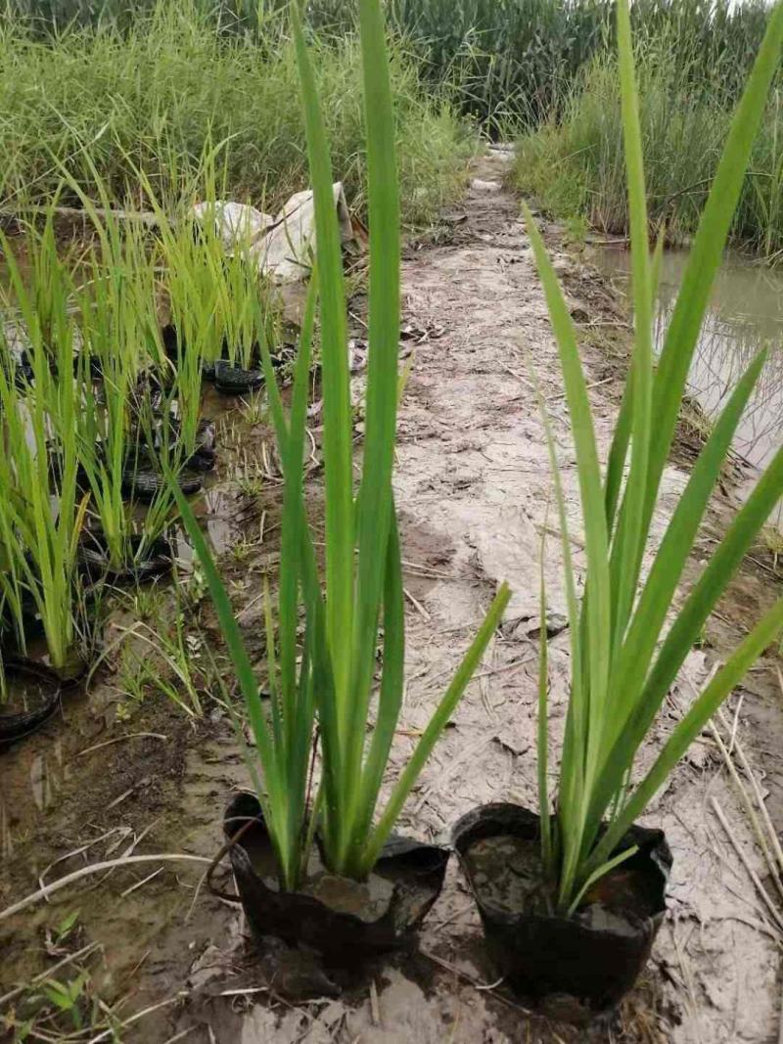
[request] Tell me the distance between the camera and the black nursery pot @ (332,896). Answer in cm. Digits only.
[reply] 79.8
